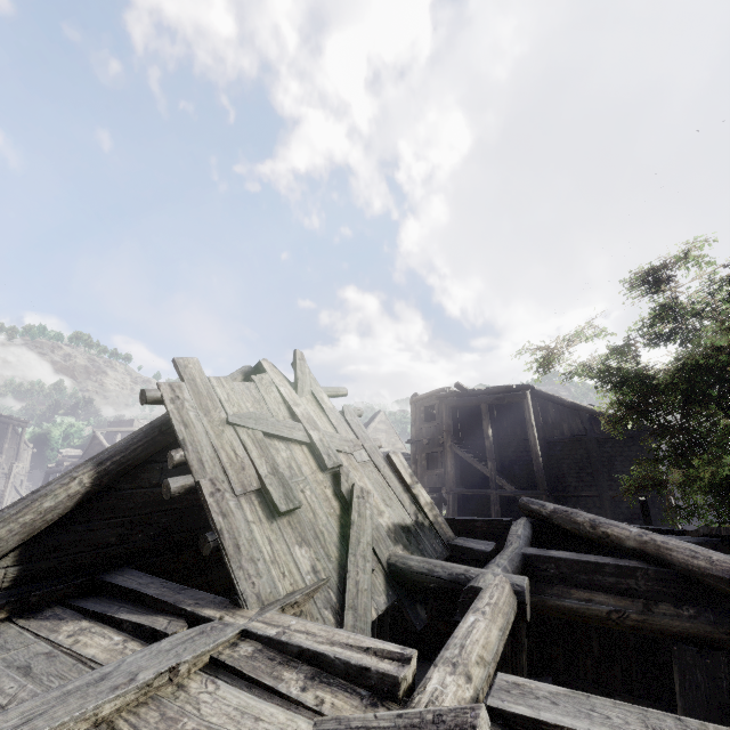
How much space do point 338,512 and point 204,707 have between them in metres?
2.92

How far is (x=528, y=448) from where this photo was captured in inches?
827

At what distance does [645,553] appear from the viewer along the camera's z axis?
17.6 feet

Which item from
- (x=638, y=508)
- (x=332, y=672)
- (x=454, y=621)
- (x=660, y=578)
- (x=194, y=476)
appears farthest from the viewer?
(x=638, y=508)

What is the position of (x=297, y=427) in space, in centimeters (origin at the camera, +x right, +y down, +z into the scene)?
(-113, 103, 606)

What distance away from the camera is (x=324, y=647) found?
293 cm

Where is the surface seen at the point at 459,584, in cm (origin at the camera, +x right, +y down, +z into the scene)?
(118, 276, 459)

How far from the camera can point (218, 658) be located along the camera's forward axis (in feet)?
9.73

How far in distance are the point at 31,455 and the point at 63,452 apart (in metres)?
5.33

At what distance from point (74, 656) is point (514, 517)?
2117 centimetres

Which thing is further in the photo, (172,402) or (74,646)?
(172,402)

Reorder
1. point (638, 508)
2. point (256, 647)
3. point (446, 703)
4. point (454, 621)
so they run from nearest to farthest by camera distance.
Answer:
point (446, 703) → point (256, 647) → point (454, 621) → point (638, 508)

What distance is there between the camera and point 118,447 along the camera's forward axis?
4.86 metres

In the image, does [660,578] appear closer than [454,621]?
Yes

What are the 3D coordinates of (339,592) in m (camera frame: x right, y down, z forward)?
(-0.31, 2.75, 4.41)

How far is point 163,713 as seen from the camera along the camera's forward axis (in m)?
2.42

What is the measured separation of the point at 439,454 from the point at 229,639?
19.3 metres

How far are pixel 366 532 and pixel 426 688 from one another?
2863 millimetres

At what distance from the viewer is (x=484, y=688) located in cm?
264

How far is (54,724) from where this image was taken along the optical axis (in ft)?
6.85

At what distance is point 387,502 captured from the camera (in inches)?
241

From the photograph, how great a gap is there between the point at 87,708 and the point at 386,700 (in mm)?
1875

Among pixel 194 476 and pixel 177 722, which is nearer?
pixel 177 722
